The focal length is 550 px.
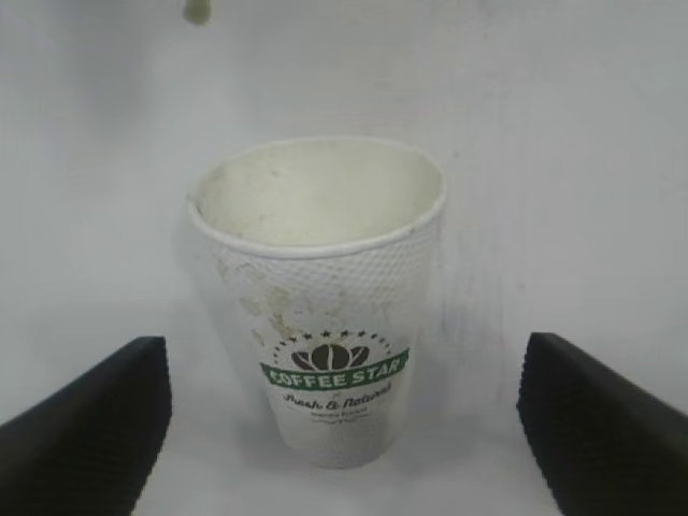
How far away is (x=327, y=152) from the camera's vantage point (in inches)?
8.81

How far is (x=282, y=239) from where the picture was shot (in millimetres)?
227

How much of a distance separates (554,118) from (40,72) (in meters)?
0.21

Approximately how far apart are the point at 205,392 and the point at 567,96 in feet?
0.80

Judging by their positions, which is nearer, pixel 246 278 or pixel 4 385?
pixel 246 278

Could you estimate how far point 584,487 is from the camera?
98 millimetres

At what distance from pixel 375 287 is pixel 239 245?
4.3 cm

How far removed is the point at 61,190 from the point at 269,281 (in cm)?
15.3

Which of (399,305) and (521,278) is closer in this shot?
(399,305)

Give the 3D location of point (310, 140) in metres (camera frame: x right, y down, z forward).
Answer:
(-0.016, -0.041, 0.223)

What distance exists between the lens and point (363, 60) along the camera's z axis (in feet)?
0.70

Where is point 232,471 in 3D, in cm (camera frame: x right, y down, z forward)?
(-7.6, 14.7, 35.8)

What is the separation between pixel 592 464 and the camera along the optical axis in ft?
0.31

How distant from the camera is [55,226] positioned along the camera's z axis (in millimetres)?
274

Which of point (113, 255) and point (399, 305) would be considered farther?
point (113, 255)

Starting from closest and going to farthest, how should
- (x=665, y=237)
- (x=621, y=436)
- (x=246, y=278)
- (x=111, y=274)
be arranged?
1. (x=621, y=436)
2. (x=246, y=278)
3. (x=665, y=237)
4. (x=111, y=274)

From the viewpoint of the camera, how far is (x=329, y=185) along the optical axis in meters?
0.23

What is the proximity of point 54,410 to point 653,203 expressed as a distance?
8.60 inches

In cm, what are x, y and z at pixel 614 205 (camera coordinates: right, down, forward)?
(10.7, -1.5, 22.6)

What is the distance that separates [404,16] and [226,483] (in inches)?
12.08

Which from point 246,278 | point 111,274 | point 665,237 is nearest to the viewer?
point 246,278

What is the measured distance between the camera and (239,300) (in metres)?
0.18

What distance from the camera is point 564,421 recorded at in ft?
0.34
